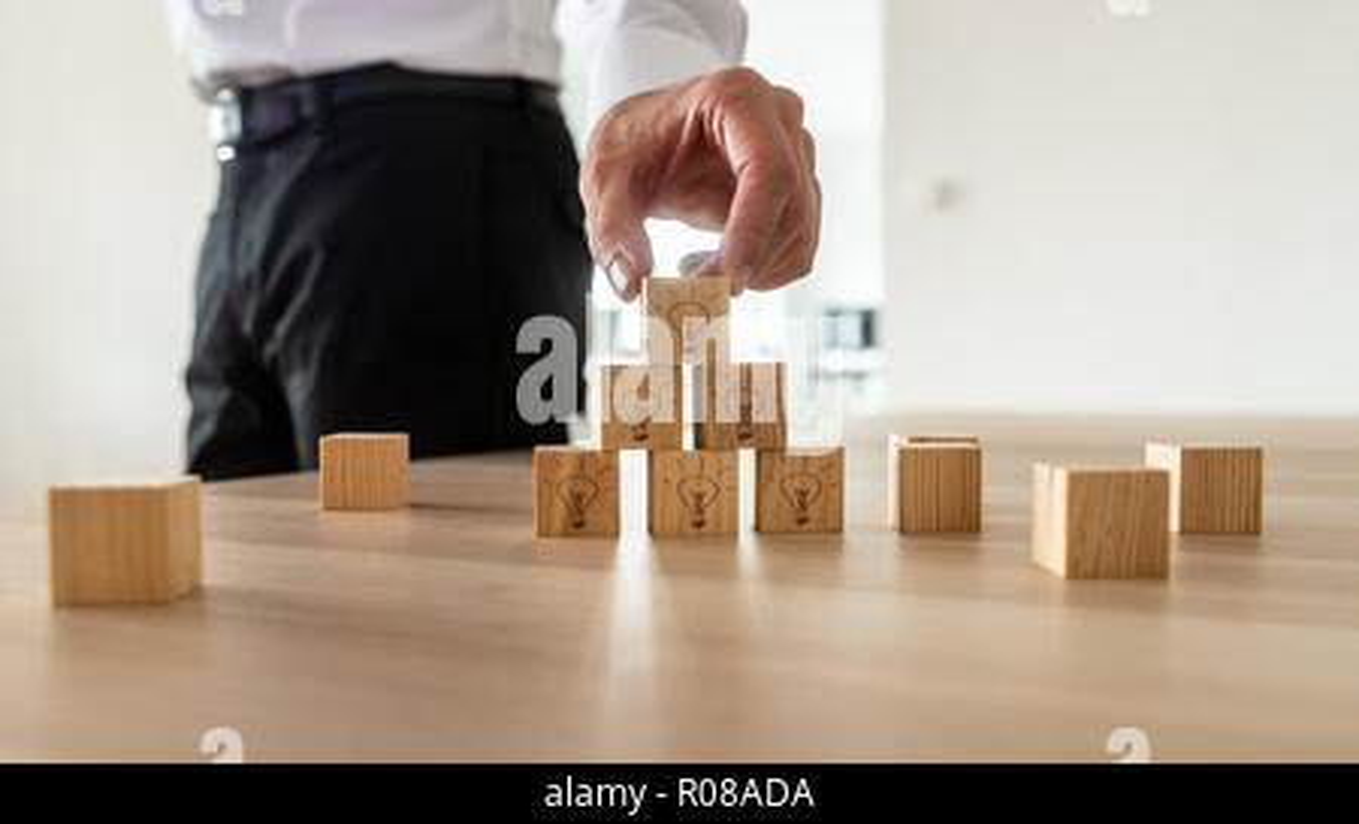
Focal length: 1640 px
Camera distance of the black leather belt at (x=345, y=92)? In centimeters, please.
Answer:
153
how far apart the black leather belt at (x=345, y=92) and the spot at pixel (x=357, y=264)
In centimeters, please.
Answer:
16
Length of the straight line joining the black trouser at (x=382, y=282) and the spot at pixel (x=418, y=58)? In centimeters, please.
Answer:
21
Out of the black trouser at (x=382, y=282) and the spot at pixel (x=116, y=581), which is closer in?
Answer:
spot at pixel (x=116, y=581)
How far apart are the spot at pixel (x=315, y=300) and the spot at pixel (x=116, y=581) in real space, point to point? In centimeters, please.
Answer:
73
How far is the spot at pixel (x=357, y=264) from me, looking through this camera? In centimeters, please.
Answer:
154
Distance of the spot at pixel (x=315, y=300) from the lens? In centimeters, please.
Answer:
153
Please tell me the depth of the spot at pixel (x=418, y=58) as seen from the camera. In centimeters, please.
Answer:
153
